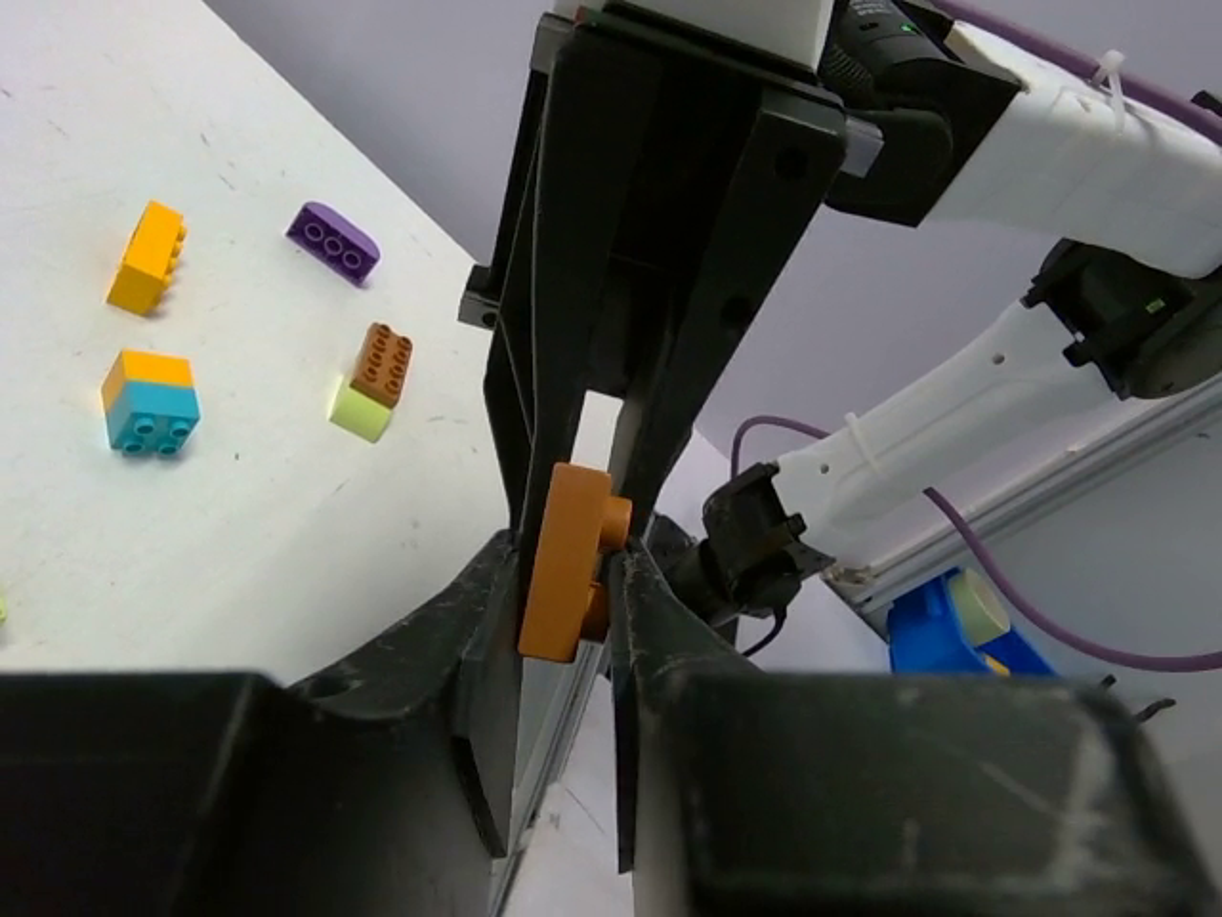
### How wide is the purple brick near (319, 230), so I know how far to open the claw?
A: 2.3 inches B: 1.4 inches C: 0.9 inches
B

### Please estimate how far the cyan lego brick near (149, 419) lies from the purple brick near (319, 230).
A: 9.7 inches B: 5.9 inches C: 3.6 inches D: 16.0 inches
A

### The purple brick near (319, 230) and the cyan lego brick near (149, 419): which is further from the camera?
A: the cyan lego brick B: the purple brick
B

